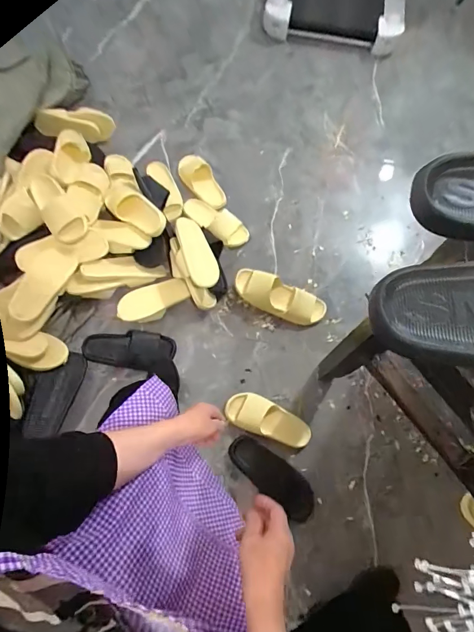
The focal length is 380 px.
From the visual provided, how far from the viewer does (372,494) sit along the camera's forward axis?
1098 mm

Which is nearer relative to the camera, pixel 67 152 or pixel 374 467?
pixel 374 467

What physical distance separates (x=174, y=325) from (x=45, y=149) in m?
0.72

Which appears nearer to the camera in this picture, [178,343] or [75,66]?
[178,343]

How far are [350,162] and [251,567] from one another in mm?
1660

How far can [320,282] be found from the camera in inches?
54.32

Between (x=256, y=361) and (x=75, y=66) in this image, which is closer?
(x=256, y=361)

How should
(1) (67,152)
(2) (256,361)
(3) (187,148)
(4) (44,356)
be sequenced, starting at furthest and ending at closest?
(3) (187,148), (1) (67,152), (2) (256,361), (4) (44,356)

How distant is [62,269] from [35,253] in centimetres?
8.7

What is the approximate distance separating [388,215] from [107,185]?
1068 millimetres

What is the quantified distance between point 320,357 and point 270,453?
0.34 meters

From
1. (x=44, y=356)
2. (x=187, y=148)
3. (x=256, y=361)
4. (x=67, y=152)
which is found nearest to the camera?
(x=44, y=356)

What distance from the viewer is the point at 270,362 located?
1.24 metres

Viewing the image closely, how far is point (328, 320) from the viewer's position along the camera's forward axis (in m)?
1.30

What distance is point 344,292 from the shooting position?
1.37m

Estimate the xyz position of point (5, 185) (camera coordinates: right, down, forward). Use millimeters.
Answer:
(-755, -427, 1252)

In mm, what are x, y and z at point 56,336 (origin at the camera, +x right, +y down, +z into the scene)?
(-550, 61, 1165)

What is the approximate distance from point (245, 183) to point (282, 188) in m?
0.15

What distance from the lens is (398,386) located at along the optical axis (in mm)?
888

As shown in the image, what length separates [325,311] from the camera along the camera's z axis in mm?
1304

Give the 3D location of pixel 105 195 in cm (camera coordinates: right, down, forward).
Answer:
(-44.7, -41.1, 130.7)

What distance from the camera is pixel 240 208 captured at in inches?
60.18

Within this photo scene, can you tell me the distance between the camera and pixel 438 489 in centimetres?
109.6
